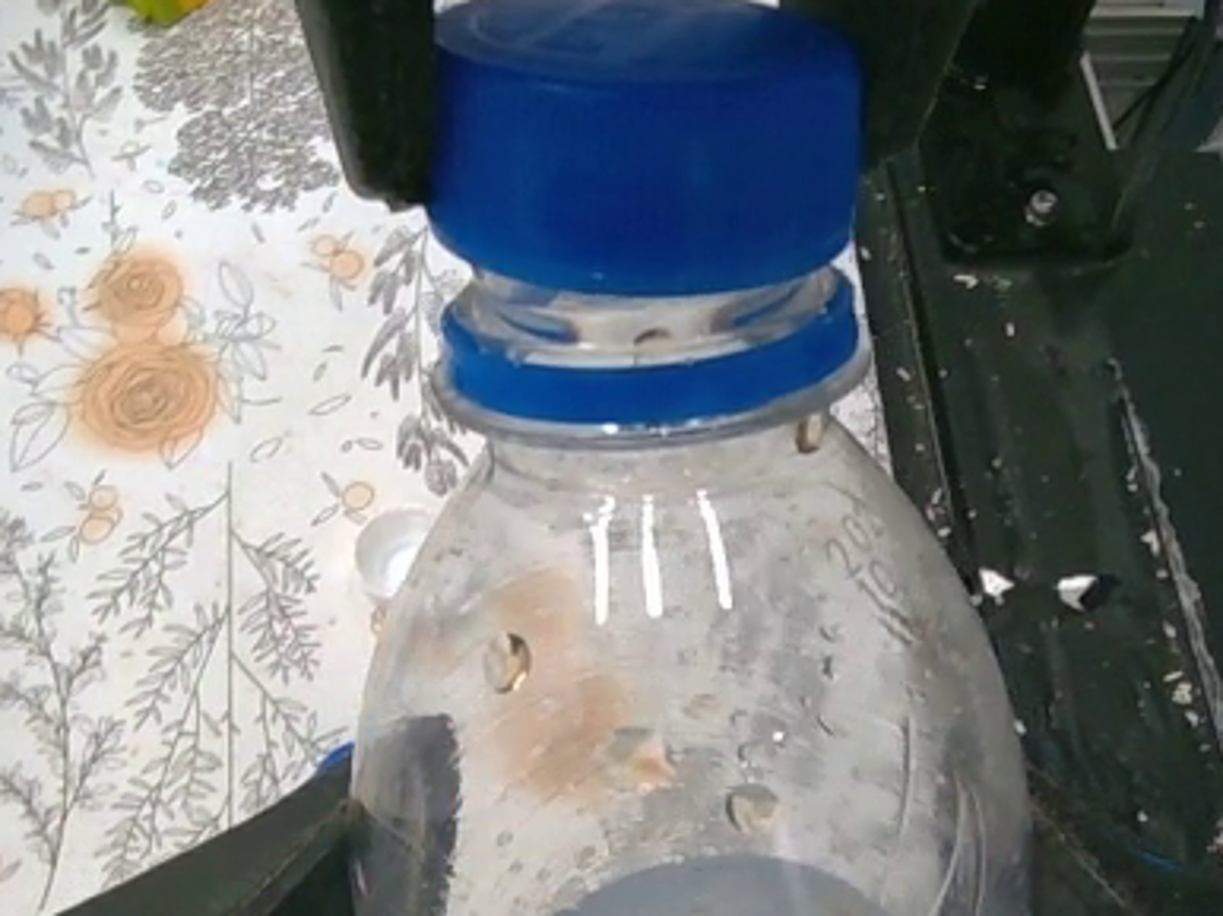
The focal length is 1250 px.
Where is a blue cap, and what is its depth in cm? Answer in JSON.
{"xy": [641, 141], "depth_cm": 7.3}
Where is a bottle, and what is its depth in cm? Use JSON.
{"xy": [695, 876], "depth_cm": 9.1}
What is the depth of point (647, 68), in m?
0.07
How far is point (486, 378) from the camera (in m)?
0.09
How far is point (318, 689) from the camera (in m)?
0.35
